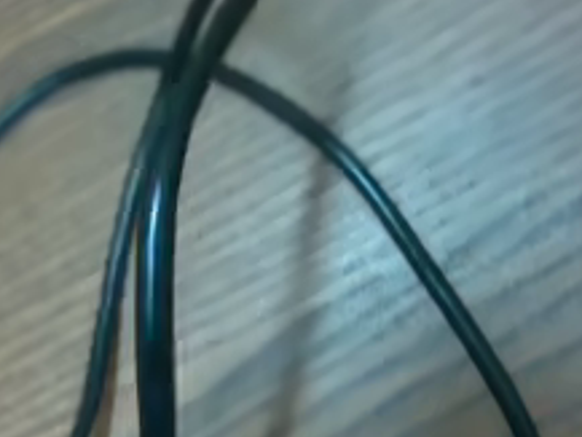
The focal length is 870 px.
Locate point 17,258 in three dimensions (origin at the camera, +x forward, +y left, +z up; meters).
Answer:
(0.228, 0.074, -0.011)

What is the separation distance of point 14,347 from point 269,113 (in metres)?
0.091

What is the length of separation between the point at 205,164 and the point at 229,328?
0.042 meters

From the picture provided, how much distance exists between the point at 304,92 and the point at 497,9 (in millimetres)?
48

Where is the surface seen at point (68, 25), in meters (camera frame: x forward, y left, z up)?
(0.235, 0.061, 0.052)

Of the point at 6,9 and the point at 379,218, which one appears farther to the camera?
the point at 6,9

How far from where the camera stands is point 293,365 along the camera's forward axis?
212 mm

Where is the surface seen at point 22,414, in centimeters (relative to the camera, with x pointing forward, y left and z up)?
(22.2, 7.2, -5.2)

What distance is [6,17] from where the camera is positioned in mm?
239

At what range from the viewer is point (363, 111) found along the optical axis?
0.713 ft

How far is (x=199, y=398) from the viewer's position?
0.215 metres

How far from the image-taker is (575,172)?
207mm

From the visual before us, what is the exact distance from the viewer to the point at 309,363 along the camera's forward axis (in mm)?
211

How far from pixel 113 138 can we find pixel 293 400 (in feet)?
0.271

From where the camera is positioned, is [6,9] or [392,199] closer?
[392,199]

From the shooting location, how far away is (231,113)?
0.224m

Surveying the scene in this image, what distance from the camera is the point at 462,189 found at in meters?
0.211

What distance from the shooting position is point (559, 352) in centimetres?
20.2

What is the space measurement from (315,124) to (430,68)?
0.030 metres
